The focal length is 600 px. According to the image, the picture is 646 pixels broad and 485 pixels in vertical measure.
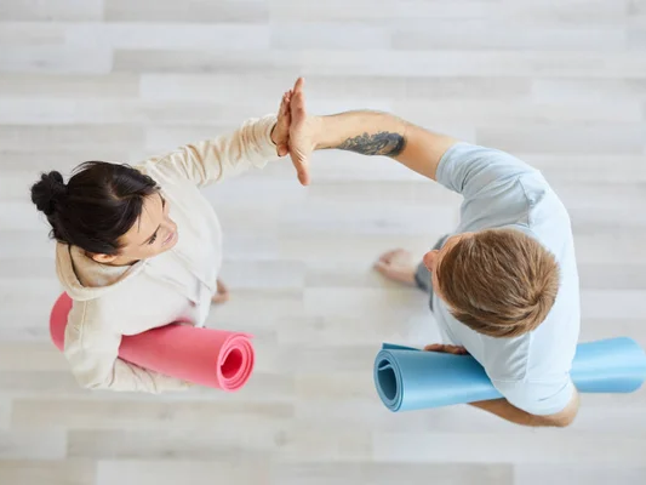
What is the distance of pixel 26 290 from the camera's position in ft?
7.73

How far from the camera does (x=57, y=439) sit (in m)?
2.28

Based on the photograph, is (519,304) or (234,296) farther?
(234,296)

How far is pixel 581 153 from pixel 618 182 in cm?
19

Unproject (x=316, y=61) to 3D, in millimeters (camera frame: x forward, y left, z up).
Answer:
(2488, 25, 754)

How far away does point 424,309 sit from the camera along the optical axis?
92.4 inches

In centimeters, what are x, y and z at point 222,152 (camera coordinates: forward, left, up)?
(158, 27, 24)

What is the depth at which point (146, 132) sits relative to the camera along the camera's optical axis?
8.00 ft

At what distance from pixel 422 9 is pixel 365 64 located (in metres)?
0.35

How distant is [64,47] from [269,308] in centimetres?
140

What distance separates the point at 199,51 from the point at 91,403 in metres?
1.47

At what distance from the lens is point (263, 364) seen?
7.54 feet

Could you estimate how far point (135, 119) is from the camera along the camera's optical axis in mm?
2449

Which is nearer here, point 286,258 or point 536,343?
point 536,343

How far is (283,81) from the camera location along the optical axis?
2474 mm

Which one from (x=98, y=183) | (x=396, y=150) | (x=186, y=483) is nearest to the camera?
(x=98, y=183)

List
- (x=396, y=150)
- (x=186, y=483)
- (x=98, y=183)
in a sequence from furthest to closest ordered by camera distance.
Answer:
(x=186, y=483) > (x=396, y=150) > (x=98, y=183)

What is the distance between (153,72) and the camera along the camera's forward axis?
248 cm

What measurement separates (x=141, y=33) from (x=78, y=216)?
156 cm

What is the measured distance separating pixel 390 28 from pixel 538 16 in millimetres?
629

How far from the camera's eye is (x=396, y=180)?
2403 millimetres

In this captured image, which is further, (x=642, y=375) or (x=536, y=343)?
(x=642, y=375)

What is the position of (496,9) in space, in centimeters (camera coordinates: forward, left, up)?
(252, -73, 99)
